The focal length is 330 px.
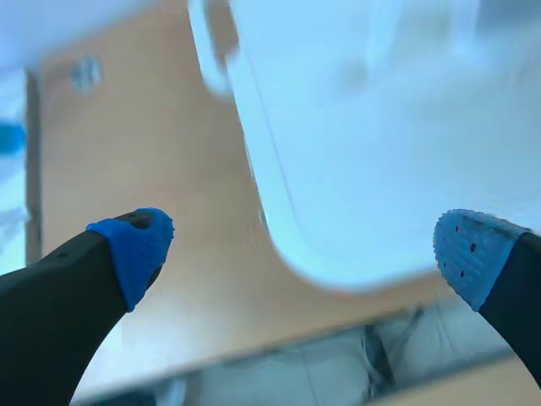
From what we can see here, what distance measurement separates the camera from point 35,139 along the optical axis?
2.160 feet

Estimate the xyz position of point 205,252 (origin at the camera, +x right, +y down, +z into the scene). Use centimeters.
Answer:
(-10.2, 6.5, 50.8)

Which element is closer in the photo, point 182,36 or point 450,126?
point 450,126

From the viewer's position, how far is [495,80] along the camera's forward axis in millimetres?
224

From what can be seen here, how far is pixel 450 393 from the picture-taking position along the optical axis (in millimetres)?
361

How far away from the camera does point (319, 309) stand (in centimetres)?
44.0

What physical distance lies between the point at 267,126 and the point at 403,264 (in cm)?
14.1

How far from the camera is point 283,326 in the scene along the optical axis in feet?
1.468

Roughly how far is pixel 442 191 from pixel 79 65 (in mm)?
749

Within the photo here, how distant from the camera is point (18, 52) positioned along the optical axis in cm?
69.2

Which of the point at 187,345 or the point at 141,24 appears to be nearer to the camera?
the point at 187,345

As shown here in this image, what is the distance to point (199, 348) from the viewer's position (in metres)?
0.472

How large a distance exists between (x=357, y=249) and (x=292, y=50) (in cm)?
17.2

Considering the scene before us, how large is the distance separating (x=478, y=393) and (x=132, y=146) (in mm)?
609

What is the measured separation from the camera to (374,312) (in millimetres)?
420

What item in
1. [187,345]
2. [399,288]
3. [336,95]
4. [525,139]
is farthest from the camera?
[187,345]

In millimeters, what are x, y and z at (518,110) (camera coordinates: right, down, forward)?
(161, -65, 215)

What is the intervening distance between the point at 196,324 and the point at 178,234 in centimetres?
14.1

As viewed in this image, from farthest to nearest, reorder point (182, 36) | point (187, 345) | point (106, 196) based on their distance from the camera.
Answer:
1. point (182, 36)
2. point (106, 196)
3. point (187, 345)

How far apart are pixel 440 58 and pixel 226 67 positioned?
0.173m

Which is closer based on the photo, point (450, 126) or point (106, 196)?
point (450, 126)

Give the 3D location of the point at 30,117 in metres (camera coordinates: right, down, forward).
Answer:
(-0.496, -0.190, 0.673)

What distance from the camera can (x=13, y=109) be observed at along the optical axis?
687 mm
